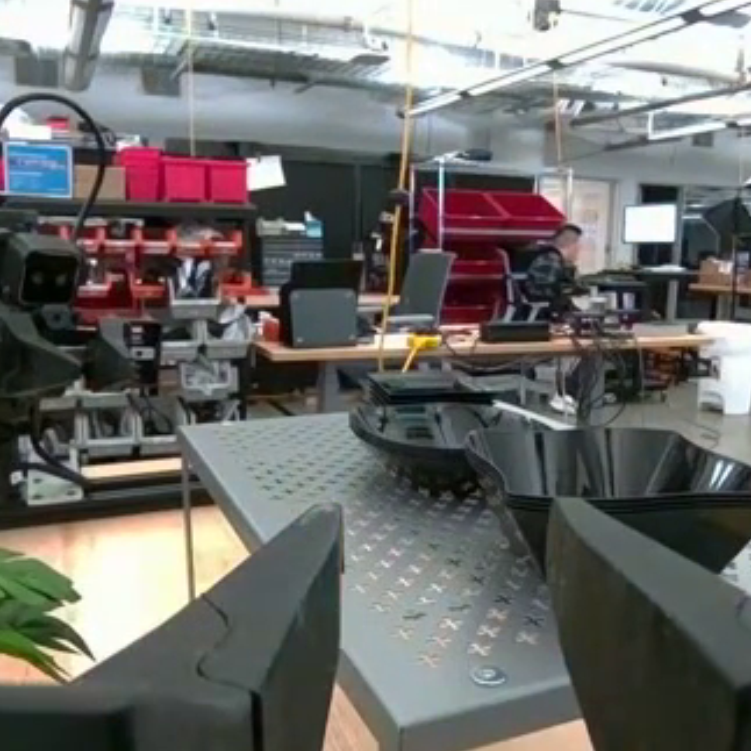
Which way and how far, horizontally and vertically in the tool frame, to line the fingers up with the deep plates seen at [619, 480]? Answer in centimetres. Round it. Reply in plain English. It's 9 centimetres right and 8 centimetres down in the gripper's frame.
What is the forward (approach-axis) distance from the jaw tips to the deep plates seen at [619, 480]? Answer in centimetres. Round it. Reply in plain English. That'd be 17 centimetres.
